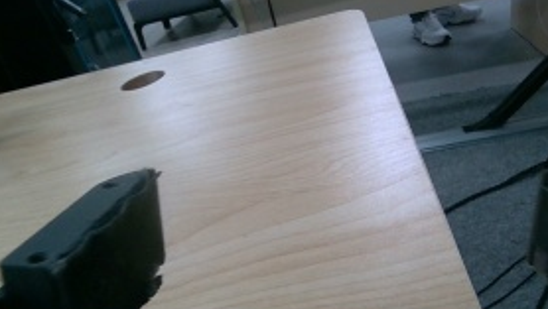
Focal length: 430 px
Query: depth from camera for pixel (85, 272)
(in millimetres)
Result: ~68 millimeters
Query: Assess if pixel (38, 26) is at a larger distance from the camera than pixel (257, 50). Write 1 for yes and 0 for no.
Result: 1
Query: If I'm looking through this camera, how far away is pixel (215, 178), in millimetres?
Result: ~267 millimeters
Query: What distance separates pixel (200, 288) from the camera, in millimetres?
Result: ~191 millimeters
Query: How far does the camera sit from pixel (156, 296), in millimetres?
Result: ~193 millimeters
